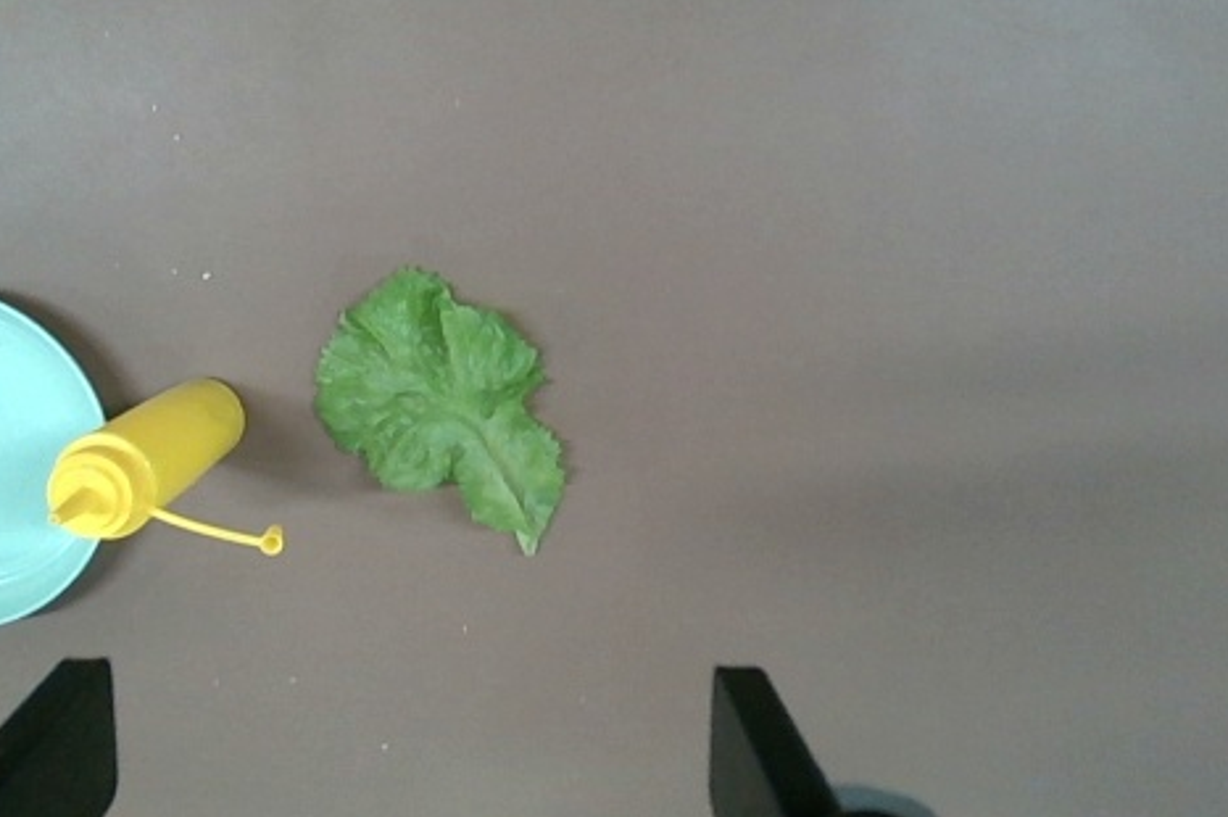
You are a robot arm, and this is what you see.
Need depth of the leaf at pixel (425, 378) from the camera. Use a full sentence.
The leaf at pixel (425, 378) lies at roughly 55.6 cm from the camera.
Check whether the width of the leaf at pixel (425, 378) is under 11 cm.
no
